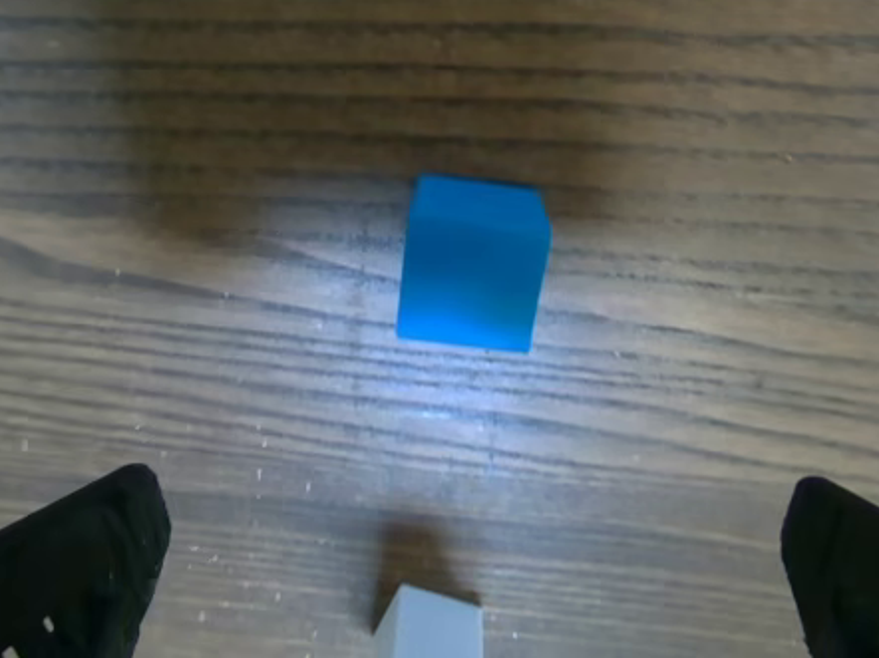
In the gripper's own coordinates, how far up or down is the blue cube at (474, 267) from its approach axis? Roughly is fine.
Up 2 cm.
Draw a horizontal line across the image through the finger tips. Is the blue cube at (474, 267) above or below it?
Above.
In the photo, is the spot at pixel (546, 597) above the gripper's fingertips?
No.
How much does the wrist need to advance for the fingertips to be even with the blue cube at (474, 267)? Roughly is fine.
About 4 cm.
